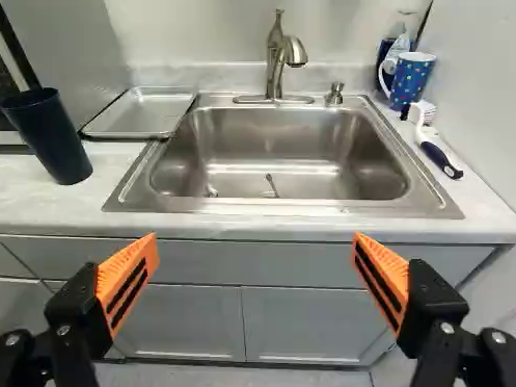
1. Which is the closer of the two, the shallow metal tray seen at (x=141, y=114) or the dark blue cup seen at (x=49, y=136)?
dark blue cup
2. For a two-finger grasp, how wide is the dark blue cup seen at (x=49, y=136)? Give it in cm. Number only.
7.7
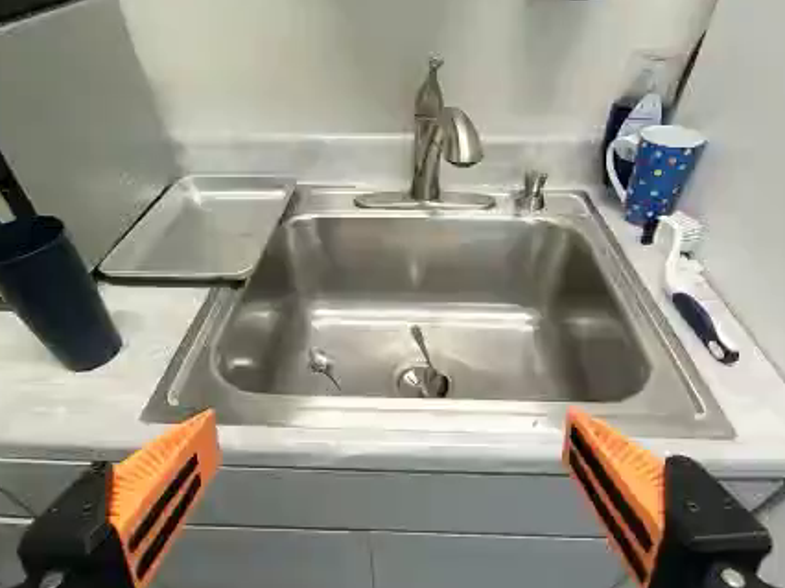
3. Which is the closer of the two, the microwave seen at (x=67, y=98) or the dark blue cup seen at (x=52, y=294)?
dark blue cup
